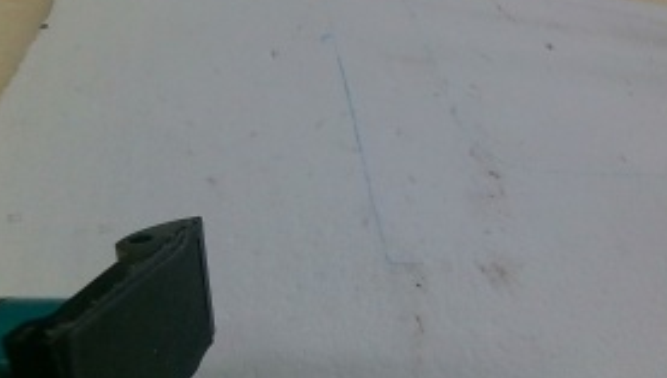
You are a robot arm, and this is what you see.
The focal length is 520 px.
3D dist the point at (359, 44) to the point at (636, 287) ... 183mm
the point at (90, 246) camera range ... 179mm
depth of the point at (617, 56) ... 339mm
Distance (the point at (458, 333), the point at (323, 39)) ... 174mm
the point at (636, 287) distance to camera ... 202mm
